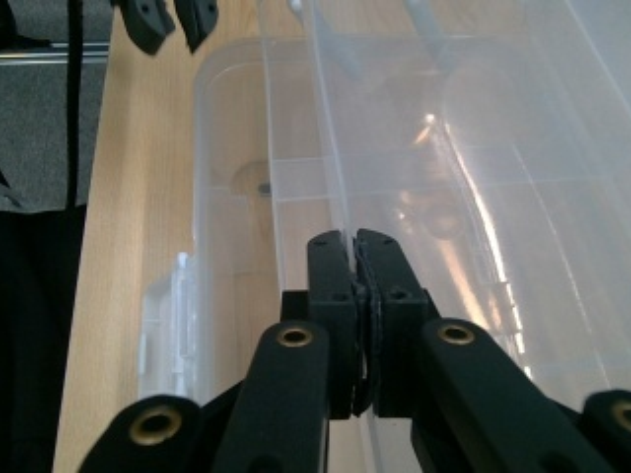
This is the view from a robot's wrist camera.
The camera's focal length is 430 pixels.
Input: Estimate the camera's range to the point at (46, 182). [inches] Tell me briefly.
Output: Looking through the camera, the point at (46, 182) is about 41.4 in away.
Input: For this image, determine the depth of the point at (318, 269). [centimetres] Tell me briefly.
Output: Measured from the camera, the point at (318, 269) is 8.8 cm away.
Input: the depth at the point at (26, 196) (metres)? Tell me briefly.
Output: From the viewpoint of this photo, the point at (26, 196) is 1.031 m away.
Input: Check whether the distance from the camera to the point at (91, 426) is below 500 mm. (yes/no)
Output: yes
